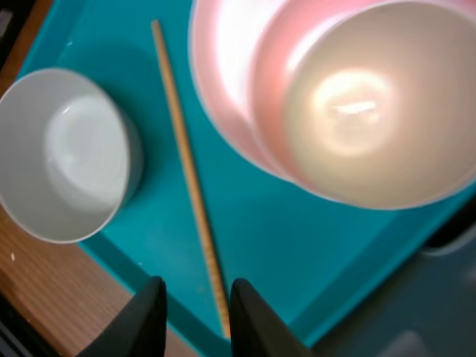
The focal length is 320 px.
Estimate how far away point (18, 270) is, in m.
0.31
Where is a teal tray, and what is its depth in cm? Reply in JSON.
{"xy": [314, 248], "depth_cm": 22.1}
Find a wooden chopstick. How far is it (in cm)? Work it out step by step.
Pixel: (161, 46)
Edge pixels: (153, 21), (229, 336)
Size in the image = sqrt((229 - 153)**2 + (336 - 21)**2) = 324 px
Physical size ~ 24.5 cm
Distance = focal length * physical size / size in the image = 320 * 24.5 / 324 = 24.2 cm
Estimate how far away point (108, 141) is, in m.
0.26
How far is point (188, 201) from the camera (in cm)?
24.6
